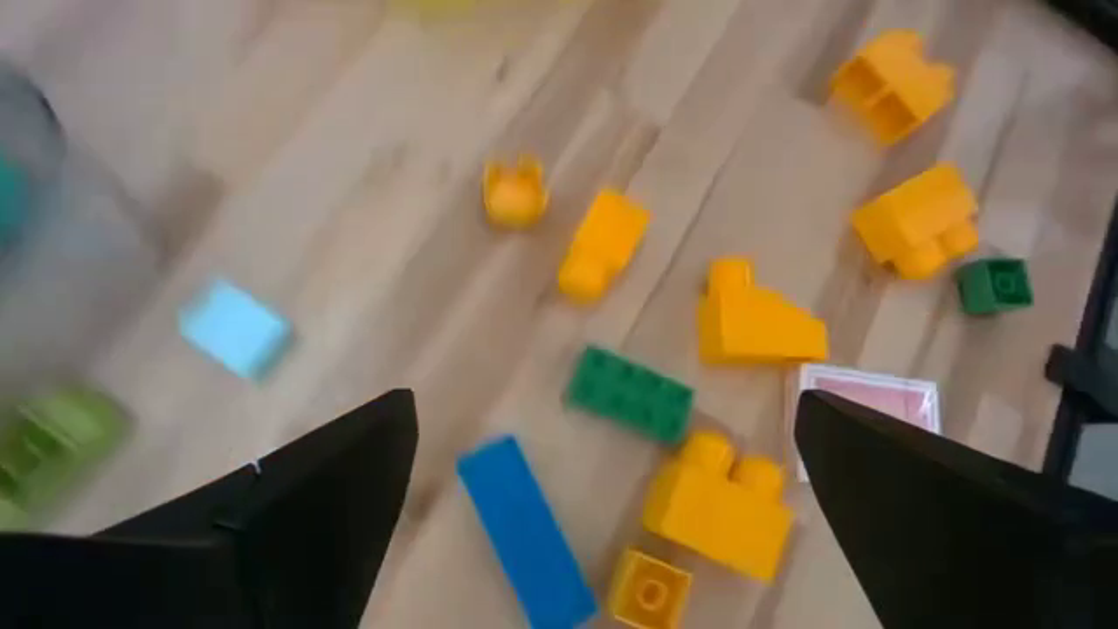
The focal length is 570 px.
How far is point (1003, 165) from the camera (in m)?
0.41
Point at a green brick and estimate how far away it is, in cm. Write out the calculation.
Pixel: (629, 393)
Edge pixels: (574, 372), (690, 420)
Span in pixels = sqrt((690 - 574)**2 + (420 - 372)**2) = 126 px
True span ~ 6.6 cm
Depth = focal length * true span / span in pixels = 570 * 6.6 / 126 = 29.9 cm
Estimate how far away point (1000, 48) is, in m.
0.43
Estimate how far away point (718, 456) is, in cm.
28.9
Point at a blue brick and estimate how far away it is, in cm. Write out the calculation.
Pixel: (526, 532)
Edge pixels: (496, 552), (556, 523)
Span in pixels = sqrt((556 - 496)**2 + (552 - 523)**2) = 67 px
True span ~ 3.2 cm
Depth = focal length * true span / span in pixels = 570 * 3.2 / 67 = 27.2 cm
